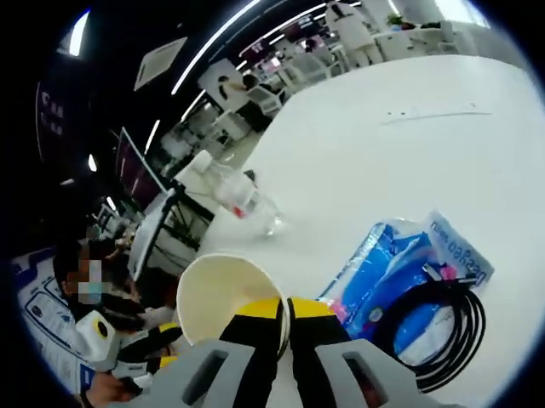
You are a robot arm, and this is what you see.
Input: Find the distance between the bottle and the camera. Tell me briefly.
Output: Looks like 24.3 cm.
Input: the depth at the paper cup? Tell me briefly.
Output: It's roughly 11.0 cm from the lens.
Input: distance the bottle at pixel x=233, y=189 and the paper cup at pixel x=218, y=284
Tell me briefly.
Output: approx 15.7 cm
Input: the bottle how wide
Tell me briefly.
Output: Probably around 5.5 cm.
